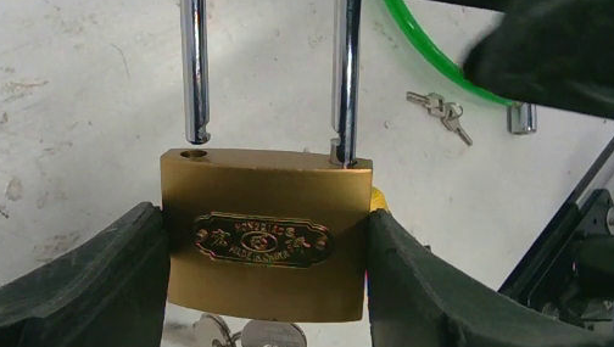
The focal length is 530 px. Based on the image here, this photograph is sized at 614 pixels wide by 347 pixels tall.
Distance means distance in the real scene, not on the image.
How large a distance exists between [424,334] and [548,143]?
498 millimetres

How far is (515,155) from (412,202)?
0.488 ft

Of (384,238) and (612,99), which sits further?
(384,238)

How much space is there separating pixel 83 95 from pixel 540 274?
414 millimetres

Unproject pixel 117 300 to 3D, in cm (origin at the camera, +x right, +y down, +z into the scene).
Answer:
(-3.5, 2.3, 9.7)

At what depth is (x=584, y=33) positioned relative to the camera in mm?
72

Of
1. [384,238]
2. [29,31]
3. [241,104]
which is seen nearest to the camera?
[384,238]

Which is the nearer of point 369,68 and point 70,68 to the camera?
point 70,68

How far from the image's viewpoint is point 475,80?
0.077 metres

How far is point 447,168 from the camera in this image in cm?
42.4

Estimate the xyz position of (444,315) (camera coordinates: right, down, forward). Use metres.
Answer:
(0.019, 0.020, 0.076)

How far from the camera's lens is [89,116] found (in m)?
0.256

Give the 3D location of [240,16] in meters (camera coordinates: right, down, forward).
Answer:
(-0.041, -0.095, 0.316)

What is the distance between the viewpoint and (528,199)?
0.493 metres

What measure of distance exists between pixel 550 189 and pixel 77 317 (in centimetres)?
51.6

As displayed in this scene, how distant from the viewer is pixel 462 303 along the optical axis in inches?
3.24

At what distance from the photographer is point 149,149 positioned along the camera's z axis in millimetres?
274

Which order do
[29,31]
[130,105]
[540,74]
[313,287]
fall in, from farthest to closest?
1. [130,105]
2. [29,31]
3. [313,287]
4. [540,74]

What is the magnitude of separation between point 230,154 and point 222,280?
0.114 feet

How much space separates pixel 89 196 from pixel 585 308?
459mm

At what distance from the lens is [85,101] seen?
10.05 inches

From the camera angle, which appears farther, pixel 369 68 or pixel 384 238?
pixel 369 68

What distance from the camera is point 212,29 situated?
303 millimetres
